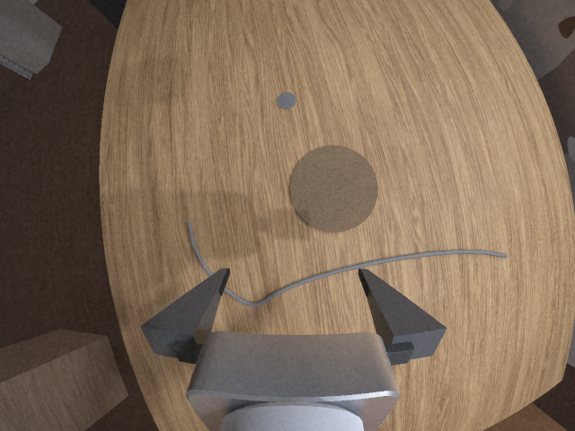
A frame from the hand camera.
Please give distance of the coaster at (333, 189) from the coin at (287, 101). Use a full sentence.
The distance of the coaster at (333, 189) from the coin at (287, 101) is about 13 cm.
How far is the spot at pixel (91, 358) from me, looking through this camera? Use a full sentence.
In this image, the depth of the spot at pixel (91, 358) is roughly 88 cm.
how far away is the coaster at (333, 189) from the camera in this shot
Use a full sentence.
The distance from the camera to the coaster at (333, 189) is 29 cm.
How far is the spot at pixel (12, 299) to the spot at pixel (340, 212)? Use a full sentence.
The vector from the spot at pixel (12, 299) to the spot at pixel (340, 212) has a length of 271 cm.
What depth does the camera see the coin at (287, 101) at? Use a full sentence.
In this image, the depth of the coin at (287, 101) is roughly 31 cm.
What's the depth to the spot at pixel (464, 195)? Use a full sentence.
From the viewpoint of this photo, the spot at pixel (464, 195) is 28 cm away.
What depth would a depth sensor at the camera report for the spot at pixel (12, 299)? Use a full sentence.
The camera is separated from the spot at pixel (12, 299) by 120 cm.
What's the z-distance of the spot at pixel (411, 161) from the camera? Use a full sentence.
The scene depth at the spot at pixel (411, 161) is 29 cm.
